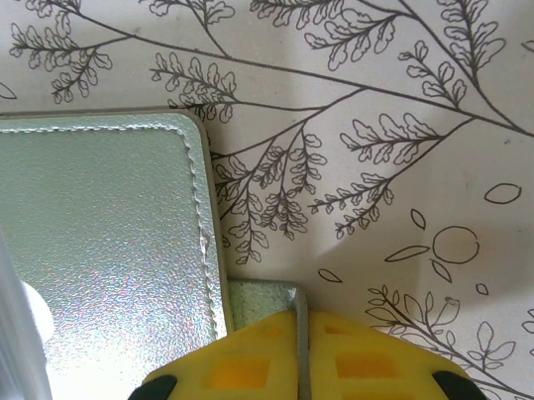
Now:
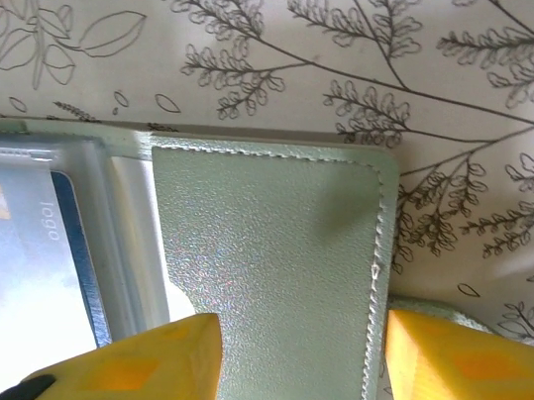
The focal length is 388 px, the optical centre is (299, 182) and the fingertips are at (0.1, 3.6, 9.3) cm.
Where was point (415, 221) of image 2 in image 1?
[263, 202]
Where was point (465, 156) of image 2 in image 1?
[298, 127]
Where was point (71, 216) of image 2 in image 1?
out of view
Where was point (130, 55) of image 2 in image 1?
out of view
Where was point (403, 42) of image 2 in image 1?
[217, 6]
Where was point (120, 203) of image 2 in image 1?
out of view
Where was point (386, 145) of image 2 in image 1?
[220, 119]
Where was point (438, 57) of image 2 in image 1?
[253, 20]
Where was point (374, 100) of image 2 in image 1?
[200, 72]
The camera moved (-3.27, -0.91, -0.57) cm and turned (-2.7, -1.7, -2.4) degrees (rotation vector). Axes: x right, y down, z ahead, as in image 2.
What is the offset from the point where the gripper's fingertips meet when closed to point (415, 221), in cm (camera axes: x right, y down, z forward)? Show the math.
In image 1: (263, 202)
Lens distortion: small
With the camera's turn undone = (263, 202) rotated by (2.7, 1.7, 2.4) degrees = (274, 182)
Shift in x = 274 − 415 = -141 px
Pixels from centre = 274 − 299 = -25 px
Depth = (focal length × move right − pixels from centre × move ahead) / shift = (388 × (-3.27) − (-25) × (-0.57)) / (-141) = (-1268.76 − 14.25) / (-141) = -1283.01 / (-141) = 9.1 cm
Right of the camera = (x − centre x) × depth / focal length = (415 − 299) × 9.1 / 388 = 2.7 cm
Down from the camera = (y − centre y) × depth / focal length = (221 − 182) × 9.1 / 388 = 0.9 cm
From the fingertips = (right, down, depth) − fingertips = (2.7, 0.9, 9.1) − (0.1, 3.6, 9.3) = (2.6, -2.7, -0.2) cm
Would the fingertips close on that exact spot? no
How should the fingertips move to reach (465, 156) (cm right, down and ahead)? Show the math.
In image 1: (298, 127)
Lens distortion: small
With the camera's turn undone = (298, 127) rotated by (2.7, 1.7, 2.4) degrees = (312, 108)
Shift in x = 312 − 465 = -153 px
Pixels from centre = 312 − 299 = 13 px
Depth = (focal length × move right − pixels from centre × move ahead) / shift = (388 × (-3.27) − 13 × (-0.57)) / (-153) = (-1268.76 − (-7.41)) / (-153) = -1261.35 / (-153) = 8.2 cm
Right of the camera = (x − centre x) × depth / focal length = (465 − 299) × 8.2 / 388 = 3.5 cm
Down from the camera = (y − centre y) × depth / focal length = (156 − 182) × 8.2 / 388 = -0.5 cm
From the fingertips = (right, down, depth) − fingertips = (3.5, -0.5, 8.2) − (0.1, 3.6, 9.3) = (3.4, -4.1, -1.1) cm
Would the fingertips close on that exact spot? no
